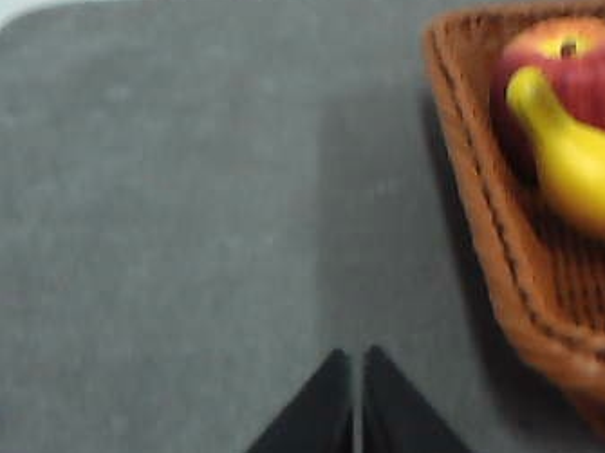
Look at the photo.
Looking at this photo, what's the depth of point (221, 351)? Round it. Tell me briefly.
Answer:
About 32 cm.
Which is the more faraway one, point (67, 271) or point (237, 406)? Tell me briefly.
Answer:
point (67, 271)
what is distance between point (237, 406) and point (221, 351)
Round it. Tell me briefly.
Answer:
About 3 cm, straight-line.
